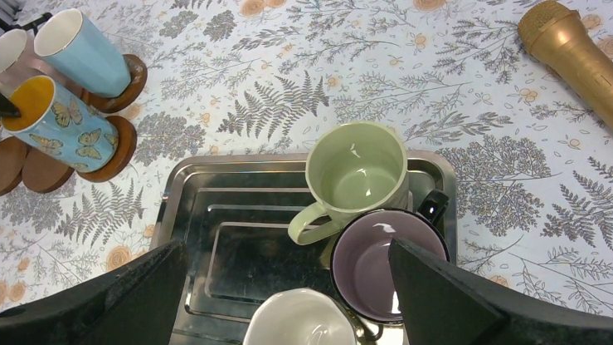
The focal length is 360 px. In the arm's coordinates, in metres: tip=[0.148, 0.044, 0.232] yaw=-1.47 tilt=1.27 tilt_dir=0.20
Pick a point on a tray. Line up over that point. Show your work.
Tray: at (233, 199)
Where the gripper would land: (352, 294)
Offset right in the image ~ -0.150 m
Offset up in the image ~ 0.130 m
Image right, in the arm's axes = (cos(yaw), sin(yaw)) = (cos(-1.47), sin(-1.47)) = (0.101, -0.995)
Image up, in the arm's axes = (-sin(yaw), cos(yaw)) = (0.995, 0.101)
Move = offset right * image right + offset up * image up = -0.150 * (0.101, -0.995) + 0.130 * (0.995, 0.101) = (0.114, 0.162) m
New position = tip + move = (0.148, 0.044) + (0.114, 0.162) = (0.262, 0.206) m
Length of the move = sqrt(0.114**2 + 0.162**2) = 0.198 m
Already lined up (within 0.02 m)? 0.198 >= 0.02, so no
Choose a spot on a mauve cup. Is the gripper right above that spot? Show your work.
Mauve cup: at (360, 270)
Where the gripper would land: (352, 294)
Offset right in the image ~ 0.004 m
Offset up in the image ~ 0.025 m
Image right, in the arm's axes = (cos(yaw), sin(yaw)) = (cos(-1.47), sin(-1.47)) = (0.101, -0.995)
Image up, in the arm's axes = (-sin(yaw), cos(yaw)) = (0.995, 0.101)
Move = offset right * image right + offset up * image up = 0.004 * (0.101, -0.995) + 0.025 * (0.995, 0.101) = (0.025, -0.001) m
New position = tip + move = (0.148, 0.044) + (0.025, -0.001) = (0.173, 0.043) m
Length of the move = sqrt(0.025**2 + (-0.001)**2) = 0.025 m
Lined up (within 0.02 m)? 0.025 >= 0.02, so no
